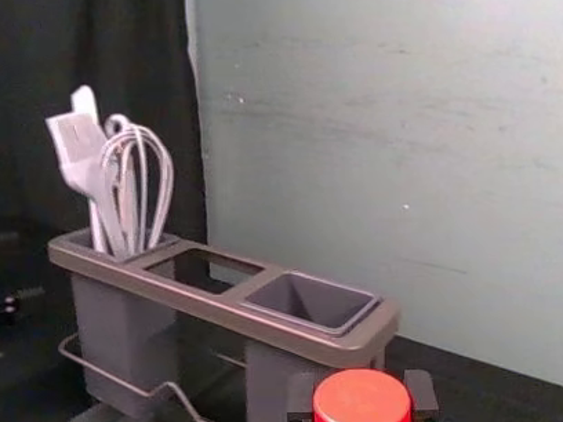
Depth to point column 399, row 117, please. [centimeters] approx. 81.2 centimeters
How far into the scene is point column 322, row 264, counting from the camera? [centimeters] approx. 97.2 centimeters
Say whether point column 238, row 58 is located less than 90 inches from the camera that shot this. yes
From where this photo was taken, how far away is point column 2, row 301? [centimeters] approx. 43.7 centimeters
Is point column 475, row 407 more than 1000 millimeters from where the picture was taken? no
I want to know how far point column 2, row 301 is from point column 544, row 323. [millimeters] approx. 699 millimeters
